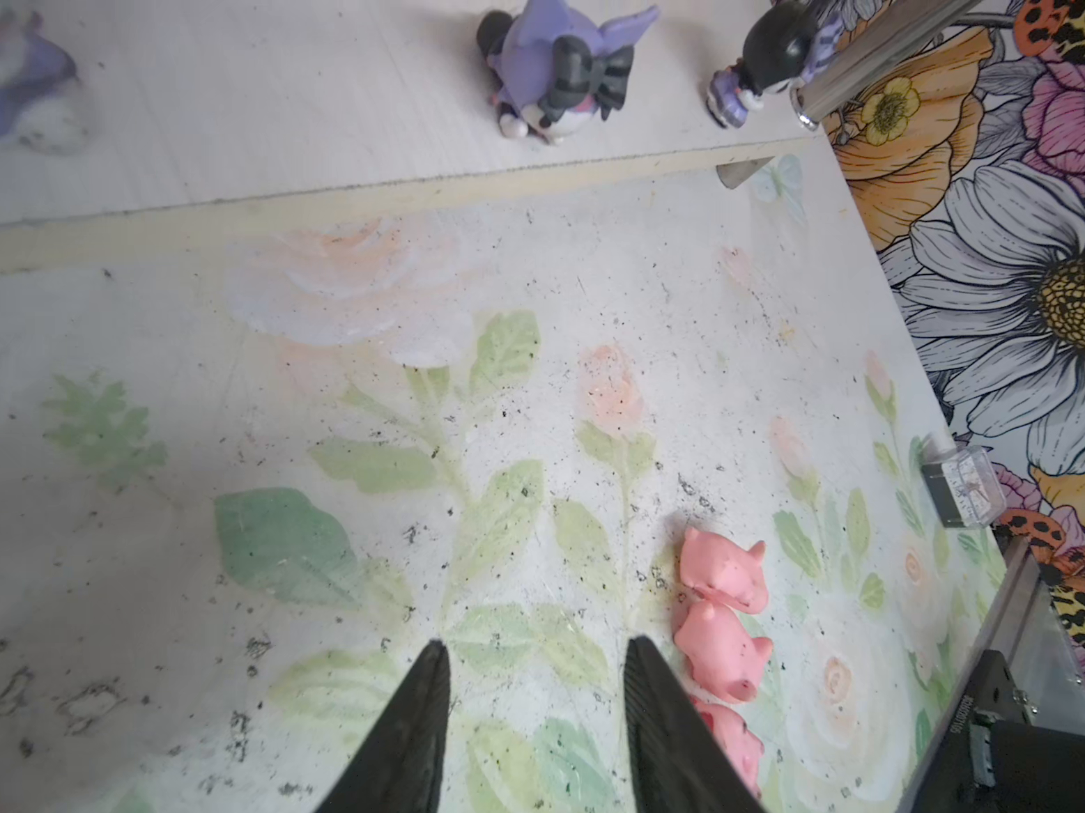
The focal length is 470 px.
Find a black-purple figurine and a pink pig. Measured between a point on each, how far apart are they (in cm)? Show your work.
Black-purple figurine: at (787, 47), depth: about 21.4 cm
Pink pig: at (722, 570), depth: about 22.1 cm
Gap in the image plane: about 22.7 cm
Depth gap = 22.1 - 21.4 = 0.7 cm
Total distance = sqrt(gap in the image plane^2 + depth gap^2) = sqrt(22.7^2 + 0.7^2) = 22.7 cm
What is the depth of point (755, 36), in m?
0.221
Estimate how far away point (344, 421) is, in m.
0.174
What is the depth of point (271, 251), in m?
0.176
